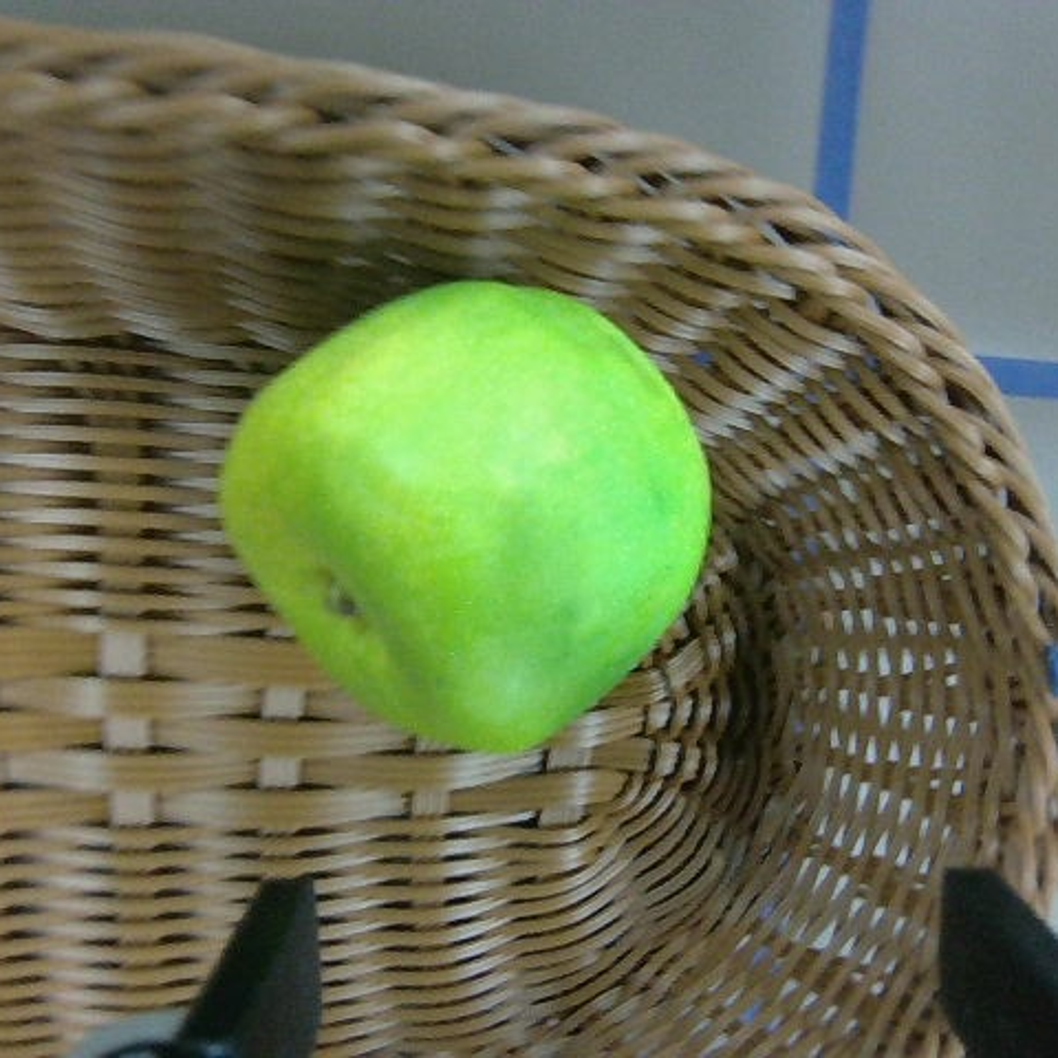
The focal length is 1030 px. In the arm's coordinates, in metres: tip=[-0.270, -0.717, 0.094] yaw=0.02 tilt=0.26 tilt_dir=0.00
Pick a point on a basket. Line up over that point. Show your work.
Basket: pixel (104, 133)
Going straight down, the gripper lands at: (501, 728)
Gap right in the image ≈ -0.073 m
Gap up in the image ≈ 0.120 m
Image right, in the arm's axes = (cos(yaw), sin(yaw)) = (cos(0.02), sin(0.02)) = (1.000, 0.020)
Image up, in the arm's axes = (-sin(yaw), cos(yaw)) = (-0.020, 1.000)
Move = gap right · image right + gap up · image up = -0.073 · (1.000, 0.020) + 0.120 · (-0.020, 1.000) = (-0.075, 0.119) m
Target = tip + move = (-0.270, -0.717) + (-0.075, 0.119) = (-0.345, -0.598) m
Length of the move = √((-0.075)² + 0.119²) = 0.141 m
Lined up already (within 0.02 m)? 0.141 ≥ 0.02, so no
